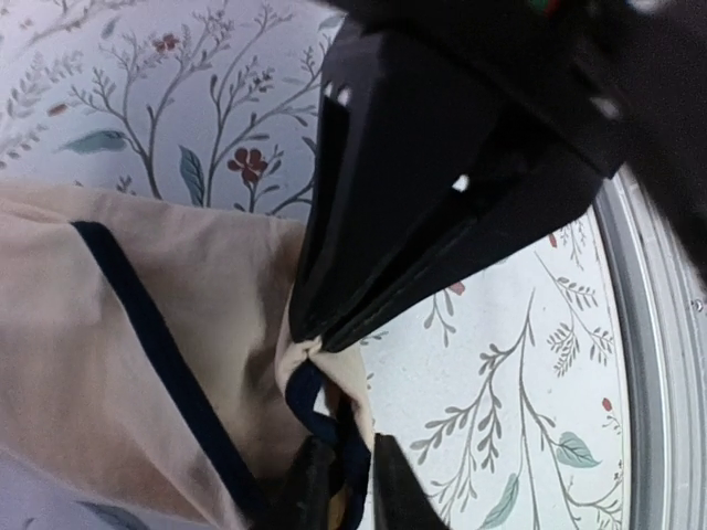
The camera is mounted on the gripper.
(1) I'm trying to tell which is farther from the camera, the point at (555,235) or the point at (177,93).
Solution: The point at (555,235).
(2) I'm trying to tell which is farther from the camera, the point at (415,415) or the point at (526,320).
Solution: The point at (526,320).
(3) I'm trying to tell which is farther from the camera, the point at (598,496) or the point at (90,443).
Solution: The point at (598,496).
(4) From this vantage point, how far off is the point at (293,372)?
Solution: 9.9cm.
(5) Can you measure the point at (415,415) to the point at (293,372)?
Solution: 4.8cm.
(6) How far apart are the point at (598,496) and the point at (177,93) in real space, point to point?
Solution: 26.3cm.
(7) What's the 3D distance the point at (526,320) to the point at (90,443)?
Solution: 16.6cm.
